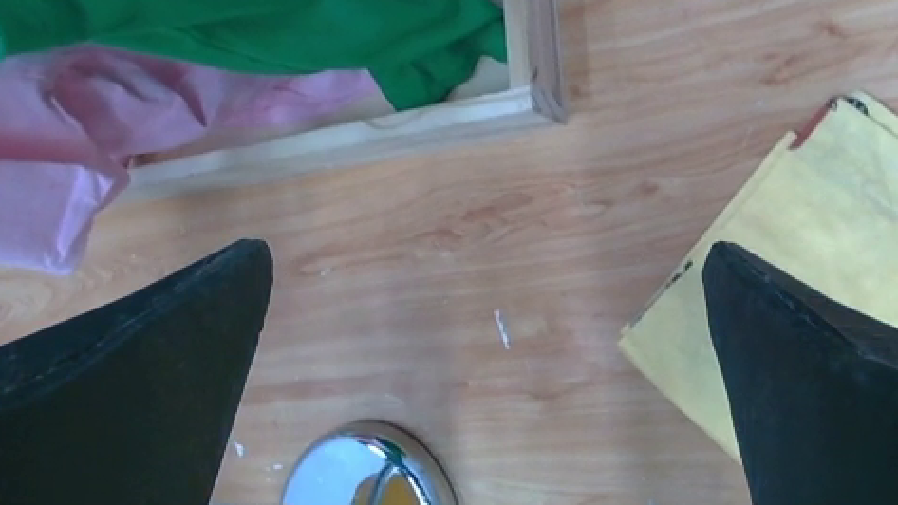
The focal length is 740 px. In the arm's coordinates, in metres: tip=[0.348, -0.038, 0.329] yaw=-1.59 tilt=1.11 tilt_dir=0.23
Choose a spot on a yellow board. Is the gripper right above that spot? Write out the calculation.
Yellow board: at (860, 207)
Spot straight below the gripper: (743, 287)
Error right in the image ≈ 0.066 m
Error up in the image ≈ 0.042 m
Image right, in the arm's axes = (cos(yaw), sin(yaw)) = (cos(-1.59), sin(-1.59)) = (-0.019, -1.000)
Image up, in the arm's axes = (-sin(yaw), cos(yaw)) = (1.000, -0.019)
Move = error right × image right + error up × image up = 0.066 × (-0.019, -1.000) + 0.042 × (1.000, -0.019) = (0.041, -0.067) m
New position = tip + move = (0.348, -0.038) + (0.041, -0.067) = (0.389, -0.105) m
Distance to move = √(0.041² + (-0.067)²) = 0.079 m
Lined up (within 0.02 m)? 0.079 ≥ 0.02, so no
